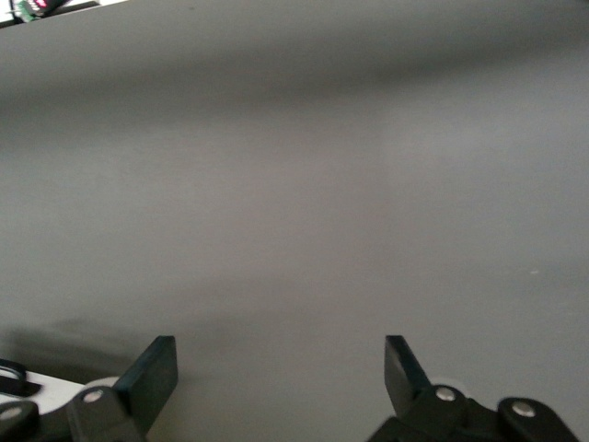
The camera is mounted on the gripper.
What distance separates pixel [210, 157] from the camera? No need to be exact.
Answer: That's 557 mm.
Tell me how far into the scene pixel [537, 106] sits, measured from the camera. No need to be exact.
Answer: About 504 mm.
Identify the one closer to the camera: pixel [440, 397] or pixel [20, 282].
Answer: Pixel [440, 397], I think.
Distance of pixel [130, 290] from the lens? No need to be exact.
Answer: Close to 603 mm.
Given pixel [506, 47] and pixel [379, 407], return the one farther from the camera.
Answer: Probably pixel [379, 407].
